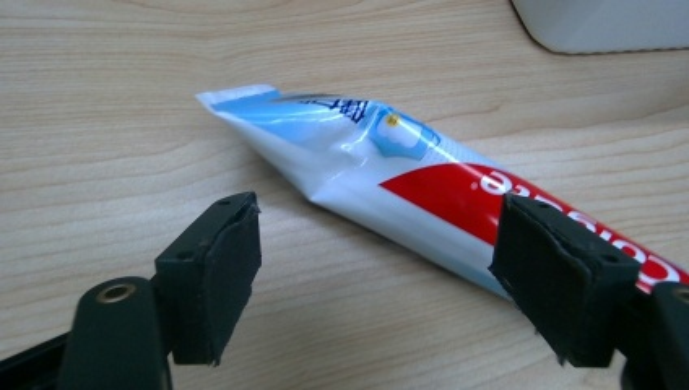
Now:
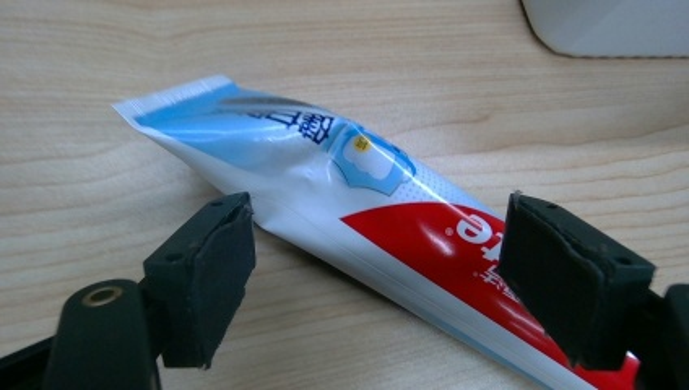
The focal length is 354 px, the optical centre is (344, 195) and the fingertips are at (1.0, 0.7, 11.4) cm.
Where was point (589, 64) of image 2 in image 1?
[585, 59]
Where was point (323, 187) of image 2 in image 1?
[362, 159]
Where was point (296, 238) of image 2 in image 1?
[342, 207]
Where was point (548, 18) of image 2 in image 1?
[544, 20]
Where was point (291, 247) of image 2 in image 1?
[337, 219]
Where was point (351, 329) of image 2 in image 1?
[394, 288]
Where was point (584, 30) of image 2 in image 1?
[576, 28]
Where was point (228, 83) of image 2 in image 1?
[273, 90]
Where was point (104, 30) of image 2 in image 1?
[171, 56]
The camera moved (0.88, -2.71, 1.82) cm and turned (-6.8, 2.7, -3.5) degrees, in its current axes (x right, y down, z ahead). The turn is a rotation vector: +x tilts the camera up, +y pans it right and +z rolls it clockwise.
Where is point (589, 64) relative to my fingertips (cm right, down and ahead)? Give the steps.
Match in image 1: (585, 59)
Lens distortion: small
Without the rotation = (585, 59) rotated by (6.8, -2.7, 3.5) degrees = (582, 29)
Parallax in y = 29 - 64 = -35 px
Pixels from centre = 29 - 195 = -166 px
Depth = (focal length * move down - pixels from centre * move ahead) / parallax = (354 * (-2.71) - (-166) * 1.82) / (-35) = (-959.34 - (-302.12)) / (-35) = -657.22 / (-35) = 18.8 cm
Right of the camera ≈ 13.1 cm
Down from the camera ≈ -7.1 cm
Offset = (right, down, depth) - fingertips = (13.1, -7.1, 18.8) - (1.0, 0.7, 11.4) = (12.1, -7.8, 7.4) cm
Between the fingers? no
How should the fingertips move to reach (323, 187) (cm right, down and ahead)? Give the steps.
Match in image 1: (362, 159)
Lens distortion: small
Without the rotation = (362, 159) rotated by (6.8, -2.7, 3.5) degrees = (349, 117)
Parallax in y = 117 - 187 = -70 px
Pixels from centre = 117 - 195 = -78 px
Depth = (focal length * move down - pixels from centre * move ahead) / parallax = (354 * (-2.71) - (-78) * 1.82) / (-70) = (-959.34 - (-141.96)) / (-70) = -817.38 / (-70) = 11.7 cm
Right of the camera = (x - centre x) * depth / focal length = (323 - 344) * 11.7 / 354 = -0.7 cm
Down from the camera = (y - centre y) * depth / focal length = (187 - 195) * 11.7 / 354 = -0.3 cm
Offset = (right, down, depth) - fingertips = (-0.7, -0.3, 11.7) - (1.0, 0.7, 11.4) = (-1.7, -1.0, 0.3) cm
Between the fingers? maybe
